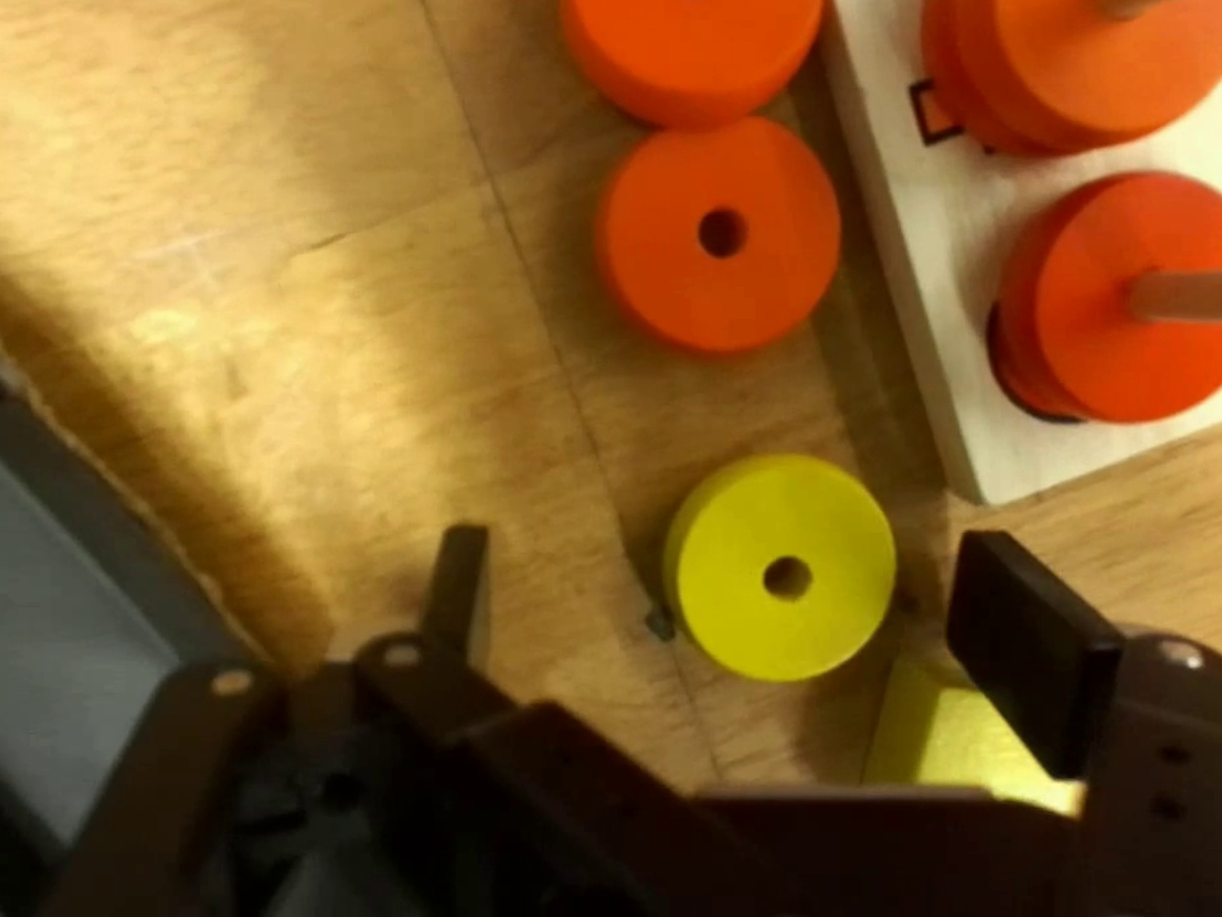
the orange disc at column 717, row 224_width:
3.7 cm.
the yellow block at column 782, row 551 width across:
3.6 cm.
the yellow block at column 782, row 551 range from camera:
15.2 cm.
